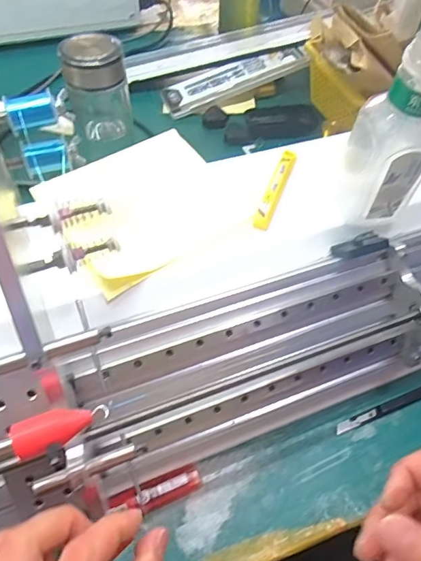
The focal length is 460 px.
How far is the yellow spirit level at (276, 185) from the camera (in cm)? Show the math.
Endpoints: (290, 150), (257, 229)
Actual size ≈ 8.0 cm
Apparent size = sqrt((290 - 257)^2 + (229 - 150)^2) = 86 px
Depth = focal length * actual size / apparent size = 460 * 8.0 / 86 = 42.8 cm
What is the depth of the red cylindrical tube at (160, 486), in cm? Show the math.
Endpoints: (112, 510), (199, 475)
Actual size ≈ 8.1 cm
Apparent size = sqrt((199 - 112)^2 + (510 - 475)^2) = 94 px
Depth = focal length * actual size / apparent size = 460 * 8.1 / 94 = 39.6 cm
